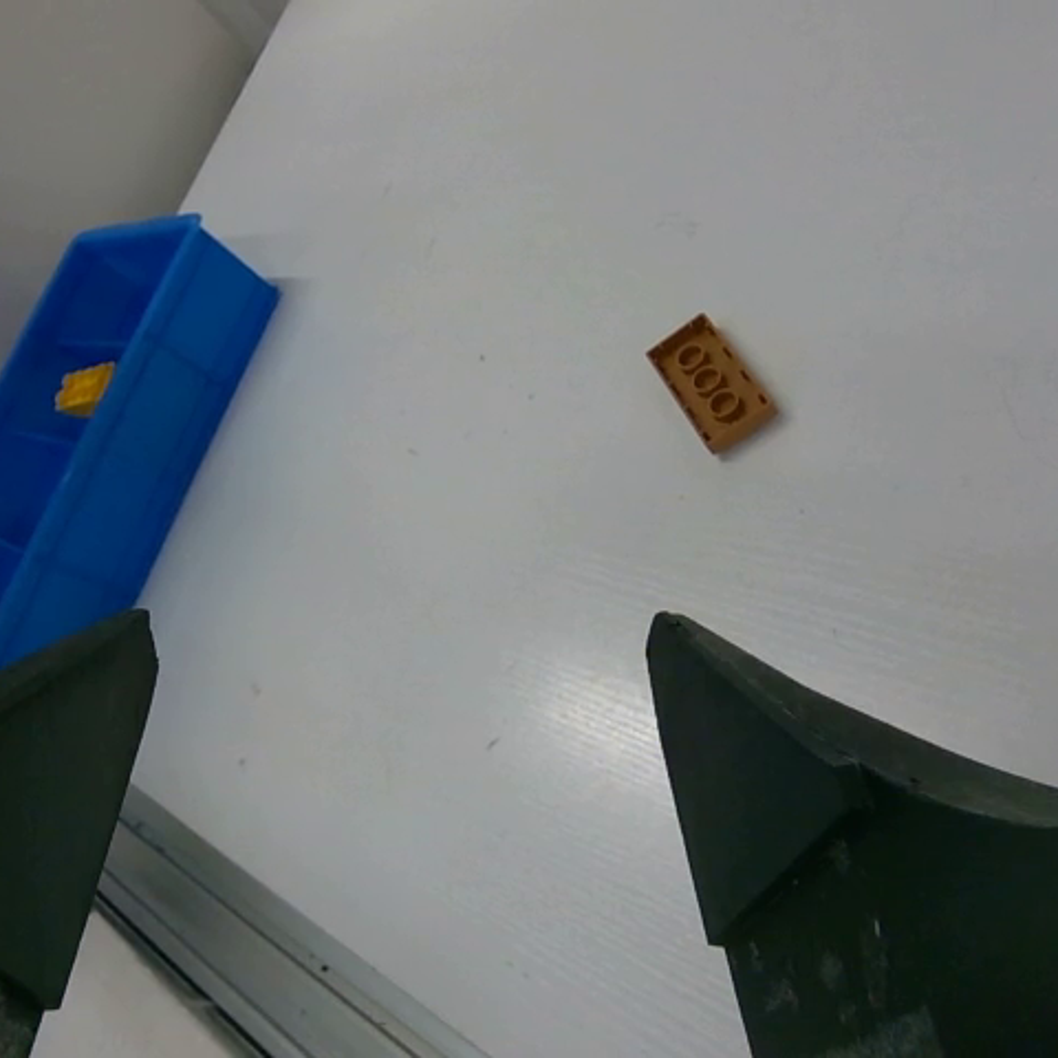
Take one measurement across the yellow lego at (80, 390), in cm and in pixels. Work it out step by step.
True span ≈ 4.1 cm
Edge pixels: (69, 414), (93, 366)
Apparent span = √((93 − 69)² + (414 − 366)²) = 54 px
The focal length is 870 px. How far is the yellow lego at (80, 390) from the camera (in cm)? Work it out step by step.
Depth = focal length × true span ÷ apparent span = 870 × 4.1 ÷ 54 = 66.1 cm
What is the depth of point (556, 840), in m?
0.346
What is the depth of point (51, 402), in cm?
70.9
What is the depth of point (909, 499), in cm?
31.7
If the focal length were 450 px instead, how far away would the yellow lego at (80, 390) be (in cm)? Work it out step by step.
Depth = focal length × true span ÷ apparent span = 450 × 4.1 ÷ 54 = 34.2 cm
